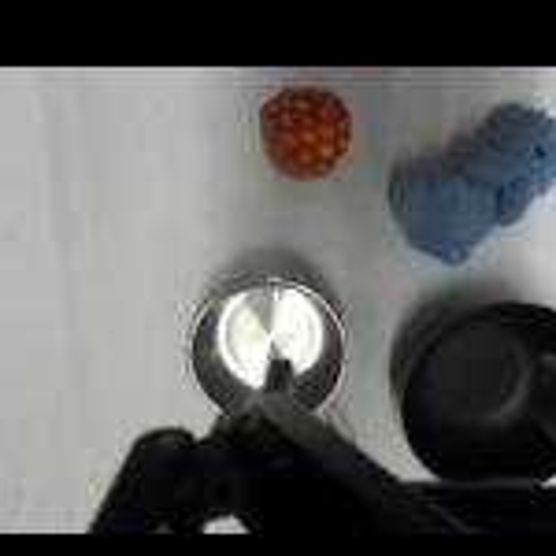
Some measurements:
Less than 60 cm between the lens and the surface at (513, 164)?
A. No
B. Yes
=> B
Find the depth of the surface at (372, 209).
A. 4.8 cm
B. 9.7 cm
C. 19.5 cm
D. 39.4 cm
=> D
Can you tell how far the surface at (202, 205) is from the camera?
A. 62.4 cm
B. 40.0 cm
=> B
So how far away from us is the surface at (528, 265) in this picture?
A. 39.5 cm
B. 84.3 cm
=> A
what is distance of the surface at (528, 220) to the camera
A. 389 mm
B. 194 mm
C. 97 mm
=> A
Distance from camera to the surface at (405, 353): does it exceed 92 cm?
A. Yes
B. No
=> B
